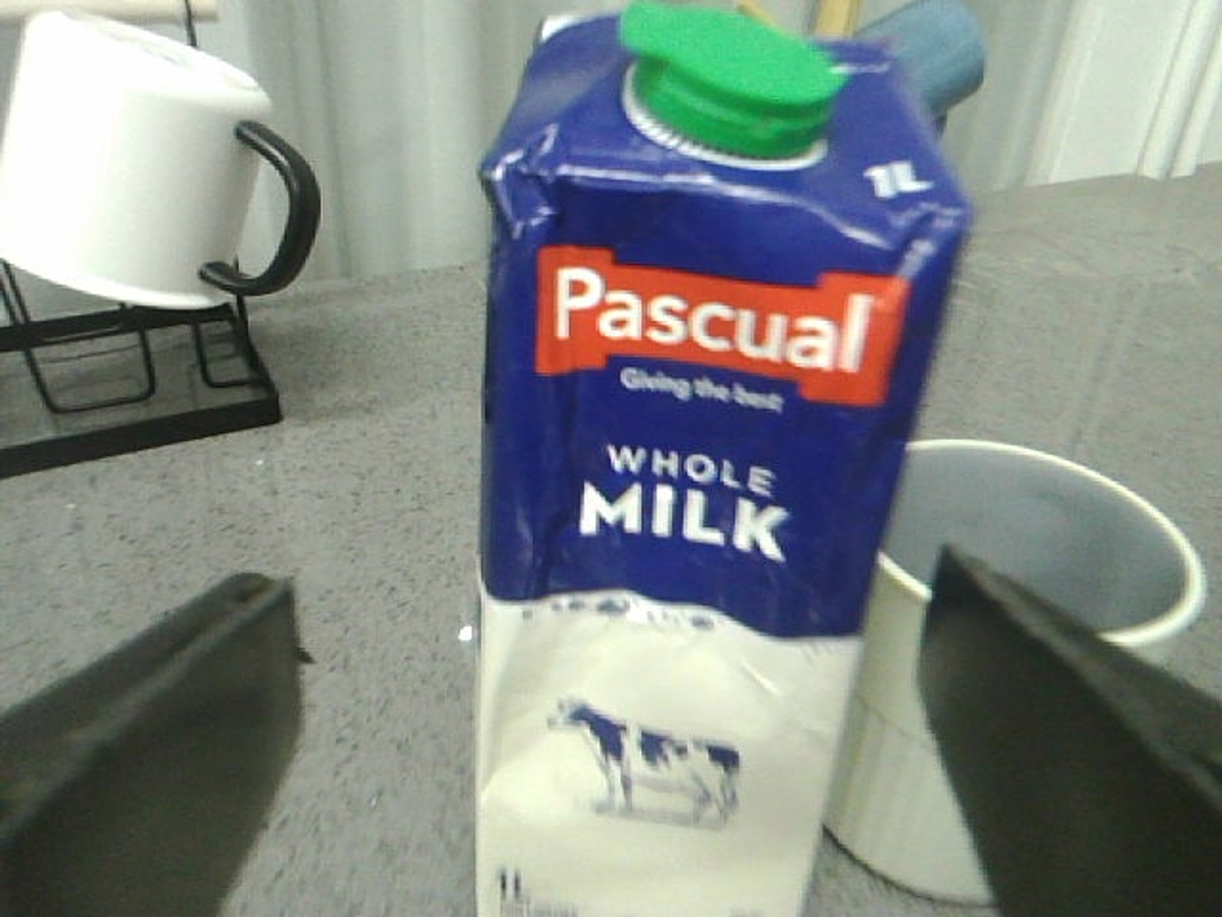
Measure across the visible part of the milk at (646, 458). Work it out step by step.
Actual span ~ 6.8 cm
Endpoints: (482, 457), (902, 462)
Span in the image = sqrt((902 - 482)**2 + (462 - 457)**2) = 420 px
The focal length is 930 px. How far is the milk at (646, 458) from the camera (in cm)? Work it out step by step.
Depth = focal length * actual span / span in the image = 930 * 6.8 / 420 = 15.1 cm
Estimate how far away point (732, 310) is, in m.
0.14
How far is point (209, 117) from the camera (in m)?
0.34
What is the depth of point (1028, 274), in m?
0.65
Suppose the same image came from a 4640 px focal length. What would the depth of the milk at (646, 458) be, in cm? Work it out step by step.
Depth = focal length * actual span / span in the image = 4640 * 6.8 / 420 = 75.1 cm
